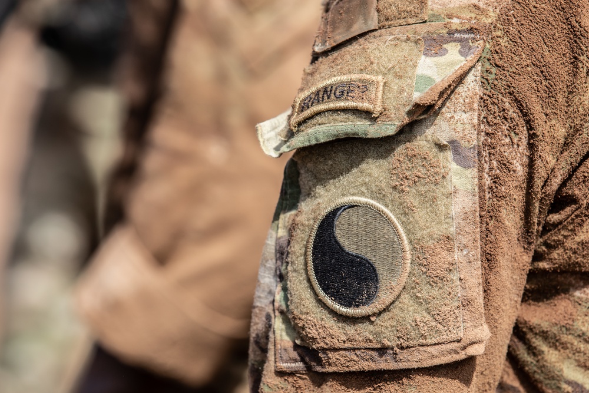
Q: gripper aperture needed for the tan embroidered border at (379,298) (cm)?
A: ~6.3cm.
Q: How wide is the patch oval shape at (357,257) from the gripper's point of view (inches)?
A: ~2.5in.
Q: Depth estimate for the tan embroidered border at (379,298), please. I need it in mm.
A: ~493mm.
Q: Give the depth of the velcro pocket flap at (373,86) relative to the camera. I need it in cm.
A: ~49.9cm.
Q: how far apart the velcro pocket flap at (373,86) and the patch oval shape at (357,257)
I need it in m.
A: ~0.091m.
